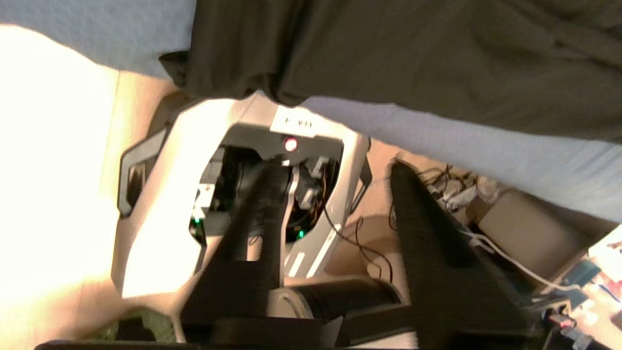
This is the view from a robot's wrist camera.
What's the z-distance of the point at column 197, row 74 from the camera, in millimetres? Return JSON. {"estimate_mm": 195}
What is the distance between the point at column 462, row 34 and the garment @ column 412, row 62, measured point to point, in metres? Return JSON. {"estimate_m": 0.044}
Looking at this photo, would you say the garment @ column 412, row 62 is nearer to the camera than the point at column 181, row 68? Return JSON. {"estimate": false}
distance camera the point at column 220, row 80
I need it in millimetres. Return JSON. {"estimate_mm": 201}
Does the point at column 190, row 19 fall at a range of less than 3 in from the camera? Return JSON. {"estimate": false}
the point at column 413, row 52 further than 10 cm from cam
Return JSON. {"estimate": true}
